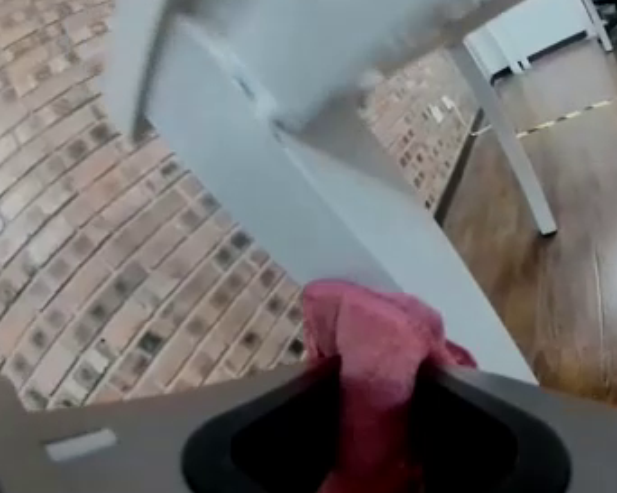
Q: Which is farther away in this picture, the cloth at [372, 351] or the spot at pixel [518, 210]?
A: the spot at pixel [518, 210]
